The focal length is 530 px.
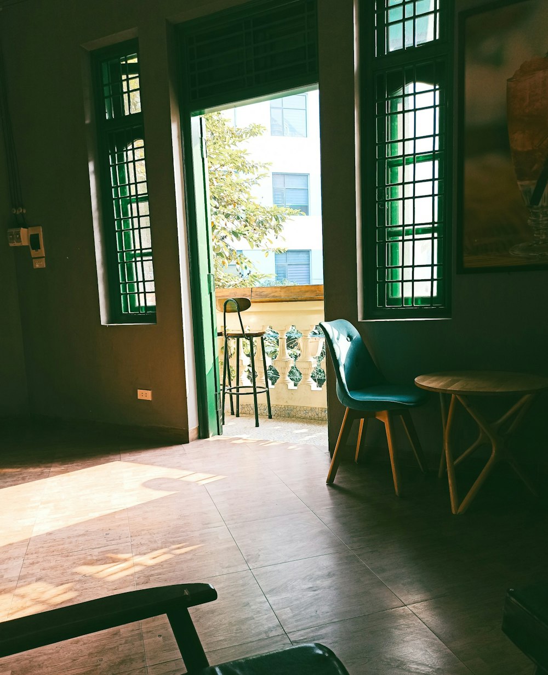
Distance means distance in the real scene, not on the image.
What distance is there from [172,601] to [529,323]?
2647 millimetres

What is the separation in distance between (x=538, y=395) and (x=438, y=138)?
167 centimetres

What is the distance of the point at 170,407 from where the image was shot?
432cm

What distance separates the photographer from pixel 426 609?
77.4 inches

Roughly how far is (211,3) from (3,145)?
93.3 inches

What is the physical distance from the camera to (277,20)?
3.80 m

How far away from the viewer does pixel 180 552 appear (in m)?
2.47

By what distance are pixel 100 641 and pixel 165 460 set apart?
1978 millimetres

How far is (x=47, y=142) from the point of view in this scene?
15.1ft

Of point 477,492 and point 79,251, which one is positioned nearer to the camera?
point 477,492

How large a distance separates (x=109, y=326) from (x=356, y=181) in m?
2.39

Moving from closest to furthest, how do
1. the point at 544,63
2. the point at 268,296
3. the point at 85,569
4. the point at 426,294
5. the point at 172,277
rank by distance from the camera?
the point at 85,569, the point at 544,63, the point at 426,294, the point at 172,277, the point at 268,296

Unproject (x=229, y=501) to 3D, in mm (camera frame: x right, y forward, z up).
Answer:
(-256, 3053, -942)

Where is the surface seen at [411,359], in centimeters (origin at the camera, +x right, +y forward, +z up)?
(88, 343, -14)

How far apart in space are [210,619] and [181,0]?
401cm

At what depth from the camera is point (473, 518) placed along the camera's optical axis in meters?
2.70

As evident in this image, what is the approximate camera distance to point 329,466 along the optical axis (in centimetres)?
354

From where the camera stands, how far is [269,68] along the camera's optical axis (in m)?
3.84

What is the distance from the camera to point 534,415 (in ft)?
9.91

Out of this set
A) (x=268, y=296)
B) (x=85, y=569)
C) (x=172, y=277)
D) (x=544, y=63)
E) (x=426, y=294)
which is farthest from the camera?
(x=268, y=296)

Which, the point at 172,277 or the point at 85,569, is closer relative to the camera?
the point at 85,569

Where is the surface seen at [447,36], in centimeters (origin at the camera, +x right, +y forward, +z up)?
(105, 320, 181)
